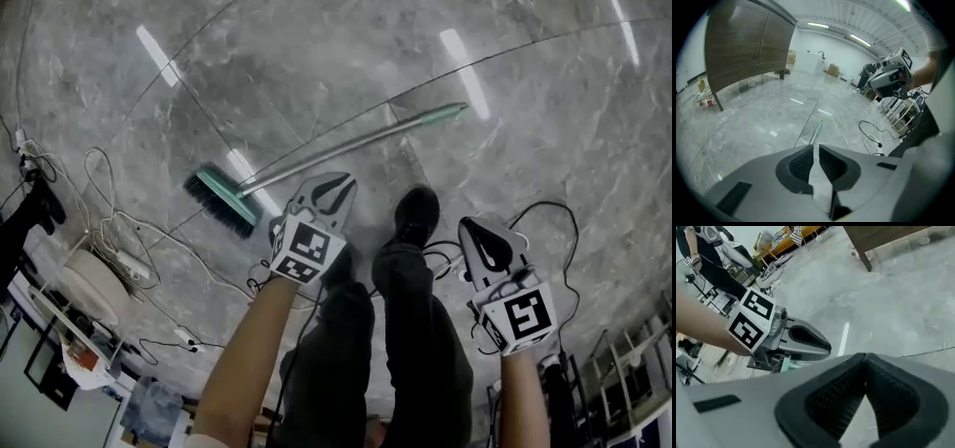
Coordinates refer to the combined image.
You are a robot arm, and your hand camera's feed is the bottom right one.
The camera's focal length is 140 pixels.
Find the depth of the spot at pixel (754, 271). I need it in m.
Roughly 3.281 m from the viewpoint.

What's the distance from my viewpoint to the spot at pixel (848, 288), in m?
That's 0.770 m.

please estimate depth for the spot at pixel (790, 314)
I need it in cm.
Somewhere near 104.8 cm.

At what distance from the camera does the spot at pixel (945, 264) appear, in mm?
Depth: 378 mm.

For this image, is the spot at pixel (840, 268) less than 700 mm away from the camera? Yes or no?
No

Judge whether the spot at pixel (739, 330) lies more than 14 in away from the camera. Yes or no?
No

